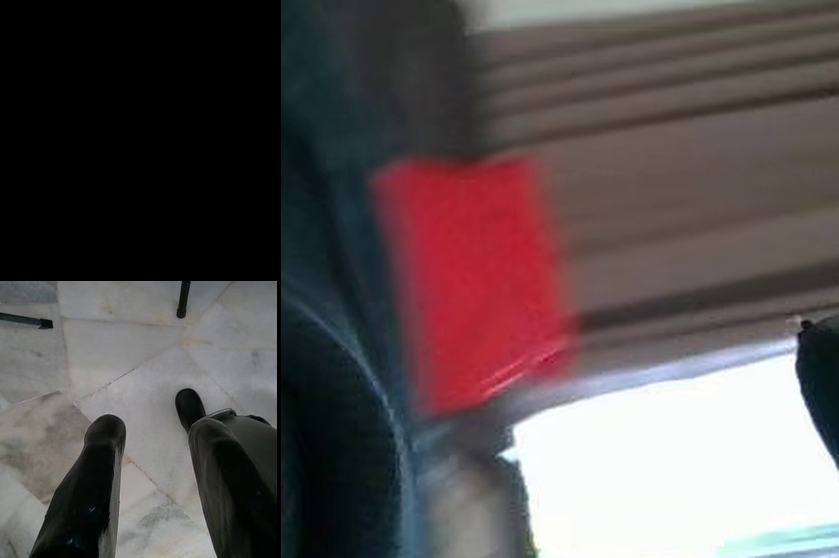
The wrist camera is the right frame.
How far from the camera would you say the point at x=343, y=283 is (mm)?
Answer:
The distance from the camera to the point at x=343, y=283 is 85 mm.
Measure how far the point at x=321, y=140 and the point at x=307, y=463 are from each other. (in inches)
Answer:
The point at x=321, y=140 and the point at x=307, y=463 are 1.5 in apart.
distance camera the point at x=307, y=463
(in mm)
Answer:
The z-distance from the camera to the point at x=307, y=463 is 86 mm.
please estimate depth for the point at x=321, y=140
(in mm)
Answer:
The point at x=321, y=140 is at a depth of 90 mm.
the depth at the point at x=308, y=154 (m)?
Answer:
Measured from the camera, the point at x=308, y=154 is 0.088 m away.
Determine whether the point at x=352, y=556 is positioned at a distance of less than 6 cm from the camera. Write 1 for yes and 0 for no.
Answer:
0
